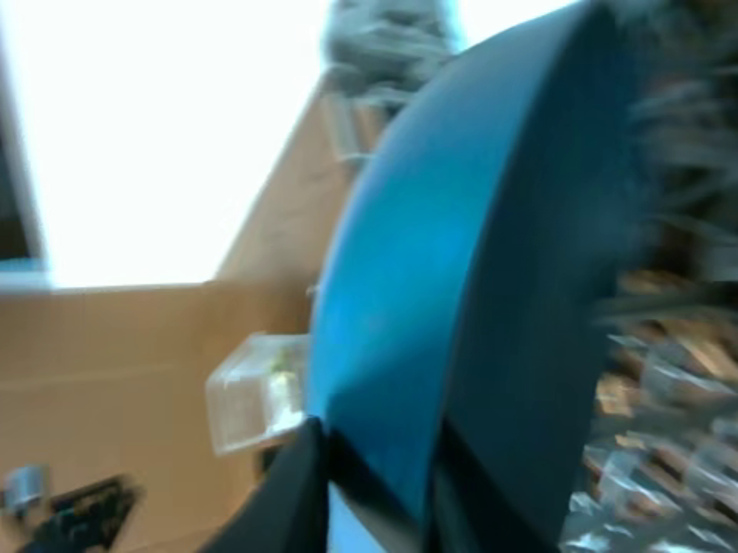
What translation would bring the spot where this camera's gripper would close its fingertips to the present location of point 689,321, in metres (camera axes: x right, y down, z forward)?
(0.171, -0.010, 0.169)

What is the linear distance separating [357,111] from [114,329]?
1.016 meters

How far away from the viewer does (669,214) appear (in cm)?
26.7

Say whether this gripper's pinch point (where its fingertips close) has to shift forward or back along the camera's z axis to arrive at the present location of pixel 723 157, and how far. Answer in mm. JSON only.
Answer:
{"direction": "forward", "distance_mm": 148}

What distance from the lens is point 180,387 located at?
1.213 m

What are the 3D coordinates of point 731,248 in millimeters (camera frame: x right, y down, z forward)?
(177, -14, 243)

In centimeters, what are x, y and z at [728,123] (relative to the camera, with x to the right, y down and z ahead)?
(17.4, -7.4, 24.1)

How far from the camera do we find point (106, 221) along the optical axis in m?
0.939

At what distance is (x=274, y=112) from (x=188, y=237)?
0.443 m

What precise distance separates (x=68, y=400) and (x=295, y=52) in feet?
3.046

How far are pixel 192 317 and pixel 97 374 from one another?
0.840 ft

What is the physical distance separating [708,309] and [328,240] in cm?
48.3

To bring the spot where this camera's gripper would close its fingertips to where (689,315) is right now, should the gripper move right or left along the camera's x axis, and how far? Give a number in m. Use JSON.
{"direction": "right", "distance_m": 0.171}

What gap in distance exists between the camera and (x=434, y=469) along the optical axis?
0.072m

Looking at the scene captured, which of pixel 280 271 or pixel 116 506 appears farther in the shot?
pixel 280 271

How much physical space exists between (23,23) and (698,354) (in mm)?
673

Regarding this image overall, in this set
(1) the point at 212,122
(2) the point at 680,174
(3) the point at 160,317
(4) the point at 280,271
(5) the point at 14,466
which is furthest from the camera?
(3) the point at 160,317

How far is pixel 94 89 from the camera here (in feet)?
2.048

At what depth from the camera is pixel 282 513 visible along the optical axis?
63mm

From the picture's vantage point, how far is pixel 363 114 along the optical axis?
0.428 meters

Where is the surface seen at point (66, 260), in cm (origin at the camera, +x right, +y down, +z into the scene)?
(-65.2, -3.5, 106.4)

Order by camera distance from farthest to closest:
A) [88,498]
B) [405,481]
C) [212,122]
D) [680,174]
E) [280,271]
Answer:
1. [280,271]
2. [212,122]
3. [88,498]
4. [680,174]
5. [405,481]

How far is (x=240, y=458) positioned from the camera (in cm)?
109.2

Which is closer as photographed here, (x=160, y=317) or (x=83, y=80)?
(x=83, y=80)

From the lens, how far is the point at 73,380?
111.7 centimetres

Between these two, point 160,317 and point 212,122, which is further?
point 160,317

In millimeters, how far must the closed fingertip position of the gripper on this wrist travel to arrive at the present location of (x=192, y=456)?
1214
